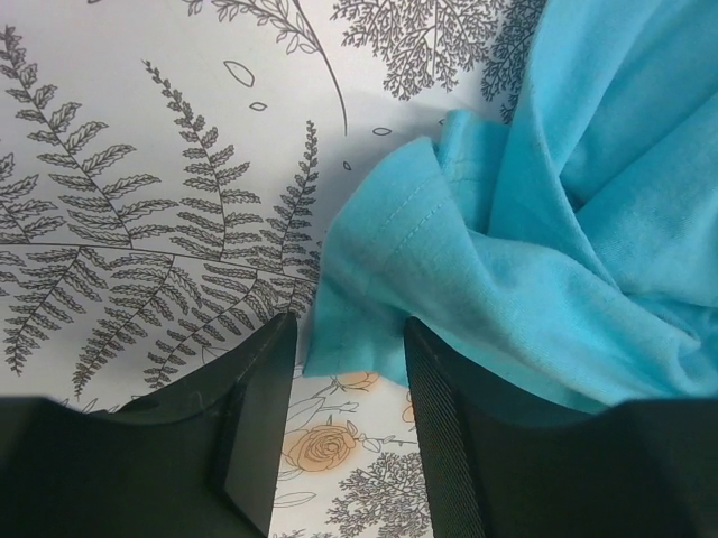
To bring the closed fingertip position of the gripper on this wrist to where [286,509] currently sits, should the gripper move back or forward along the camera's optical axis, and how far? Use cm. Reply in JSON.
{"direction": "forward", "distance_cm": 4.5}

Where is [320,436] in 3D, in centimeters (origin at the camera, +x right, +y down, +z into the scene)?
(-1.2, 6.7, 18.1)

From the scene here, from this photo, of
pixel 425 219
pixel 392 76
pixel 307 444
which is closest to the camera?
pixel 425 219

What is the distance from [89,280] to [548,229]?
0.13m

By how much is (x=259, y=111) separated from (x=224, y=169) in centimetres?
1.9

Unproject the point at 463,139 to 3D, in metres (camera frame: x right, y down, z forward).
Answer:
(0.034, -0.040, 0.131)

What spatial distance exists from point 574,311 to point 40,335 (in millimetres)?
153

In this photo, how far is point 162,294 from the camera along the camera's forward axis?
13.4cm

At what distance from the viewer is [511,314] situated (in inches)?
4.22

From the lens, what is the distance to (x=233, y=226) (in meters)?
0.13

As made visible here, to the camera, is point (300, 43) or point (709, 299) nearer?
point (300, 43)

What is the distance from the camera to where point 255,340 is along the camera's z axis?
0.382ft

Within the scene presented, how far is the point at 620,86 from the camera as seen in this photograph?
140mm

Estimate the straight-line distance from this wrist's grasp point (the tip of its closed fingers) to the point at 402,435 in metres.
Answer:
0.08

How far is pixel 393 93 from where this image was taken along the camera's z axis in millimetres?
129

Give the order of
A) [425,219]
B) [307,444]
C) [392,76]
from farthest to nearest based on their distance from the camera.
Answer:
[307,444] > [392,76] > [425,219]

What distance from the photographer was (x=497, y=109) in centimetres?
14.2

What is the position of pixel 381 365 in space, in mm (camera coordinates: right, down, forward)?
(12, 36, 169)

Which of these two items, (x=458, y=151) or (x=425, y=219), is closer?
(x=425, y=219)

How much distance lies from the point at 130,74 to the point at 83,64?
0.01m

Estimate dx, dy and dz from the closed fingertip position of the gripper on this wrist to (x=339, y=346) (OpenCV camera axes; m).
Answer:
(-0.003, 0.009, 0.010)

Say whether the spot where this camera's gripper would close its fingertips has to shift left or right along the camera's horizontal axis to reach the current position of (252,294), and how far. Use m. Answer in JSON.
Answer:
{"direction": "left", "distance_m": 0.030}

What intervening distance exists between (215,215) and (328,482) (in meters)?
0.13

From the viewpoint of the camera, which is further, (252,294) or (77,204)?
(252,294)

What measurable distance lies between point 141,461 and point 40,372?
11.1 cm

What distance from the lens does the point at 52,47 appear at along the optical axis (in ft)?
0.33

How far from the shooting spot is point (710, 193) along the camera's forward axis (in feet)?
0.40
